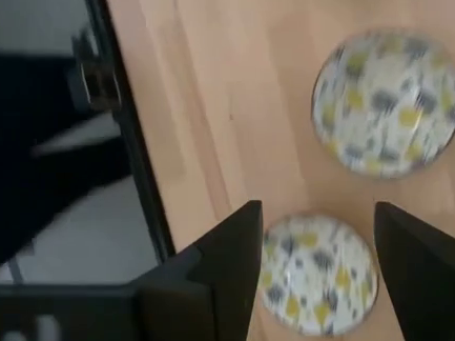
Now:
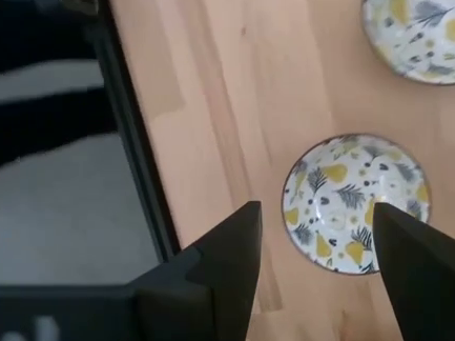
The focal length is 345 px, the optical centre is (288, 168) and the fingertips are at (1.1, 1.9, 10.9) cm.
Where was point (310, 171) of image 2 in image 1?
[283, 238]
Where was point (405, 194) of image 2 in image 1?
[365, 263]
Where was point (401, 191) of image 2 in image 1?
[362, 260]
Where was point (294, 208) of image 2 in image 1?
[268, 271]
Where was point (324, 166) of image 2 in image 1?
[296, 233]
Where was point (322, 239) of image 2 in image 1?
[293, 298]
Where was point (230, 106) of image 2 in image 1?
[222, 175]
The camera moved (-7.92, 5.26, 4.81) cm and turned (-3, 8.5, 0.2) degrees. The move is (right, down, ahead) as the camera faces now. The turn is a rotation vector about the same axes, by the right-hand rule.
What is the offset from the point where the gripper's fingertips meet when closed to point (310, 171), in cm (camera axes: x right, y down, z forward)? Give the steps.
Same point in image 1: (283, 238)
Lens distortion: small
With the camera's turn undone = (283, 238) rotated by (3, -8.5, -0.2) degrees = (232, 220)
Parallax in x = 232 − 310 = -78 px
Pixels from centre = 232 − 288 = -56 px
Depth = (focal length × move right − pixels from centre × move ahead) ÷ parallax = (345 × (-7.92) − (-56) × 4.81) ÷ (-78) = (-2732.4 − (-269.36)) ÷ (-78) = -2463.04 ÷ (-78) = 31.6 cm
Right of the camera = (x − centre x) × depth ÷ focal length = (310 − 288) × 31.6 ÷ 345 = 2.0 cm
Down from the camera = (y − centre y) × depth ÷ focal length = (171 − 168) × 31.6 ÷ 345 = 0.3 cm
Offset = (right, down, depth) − fingertips = (2.0, 0.3, 31.6) − (1.1, 1.9, 10.9) = (0.9, -1.6, 20.7) cm
Would closing now pinch that exact spot? no
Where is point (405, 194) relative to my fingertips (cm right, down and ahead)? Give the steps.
Same point in image 1: (365, 263)
Lens distortion: small
With the camera's turn undone = (365, 263) rotated by (3, -8.5, -0.2) degrees = (312, 242)
Parallax in x = 312 − 405 = -93 px
Pixels from centre = 312 − 288 = 24 px
Depth = (focal length × move right − pixels from centre × move ahead) ÷ parallax = (345 × (-7.92) − 24 × 4.81) ÷ (-93) = (-2732.4 − 115.44) ÷ (-93) = -2847.84 ÷ (-93) = 30.6 cm
Right of the camera = (x − centre x) × depth ÷ focal length = (405 − 288) × 30.6 ÷ 345 = 10.4 cm
Down from the camera = (y − centre y) × depth ÷ focal length = (194 − 168) × 30.6 ÷ 345 = 2.3 cm
Offset = (right, down, depth) − fingertips = (10.4, 2.3, 30.6) − (1.1, 1.9, 10.9) = (9.3, 0.4, 19.7) cm
Would closing now pinch that exact spot? no
